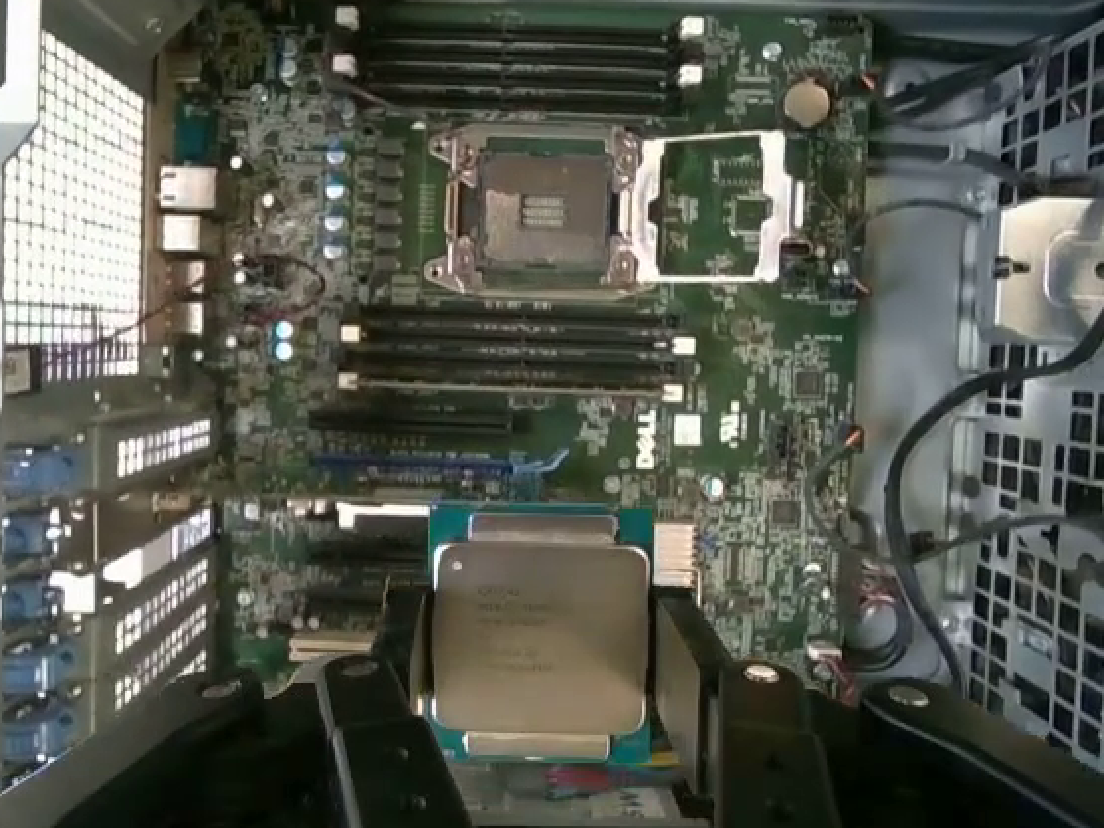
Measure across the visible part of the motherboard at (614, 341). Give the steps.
Actual size ≈ 28.0 cm
Opposite edges: (226, 341), (855, 341)
Apparent size = 855 − 226 = 629 px
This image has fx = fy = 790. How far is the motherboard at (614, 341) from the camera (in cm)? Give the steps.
Depth = focal length × actual size ÷ apparent size = 790 × 28.0 ÷ 629 = 35.2 cm
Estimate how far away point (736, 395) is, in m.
0.35
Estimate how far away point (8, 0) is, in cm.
21.5
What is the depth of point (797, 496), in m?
0.35
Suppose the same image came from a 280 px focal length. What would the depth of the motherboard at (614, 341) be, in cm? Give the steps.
Depth = focal length × actual size ÷ apparent size = 280 × 28.0 ÷ 629 = 12.5 cm
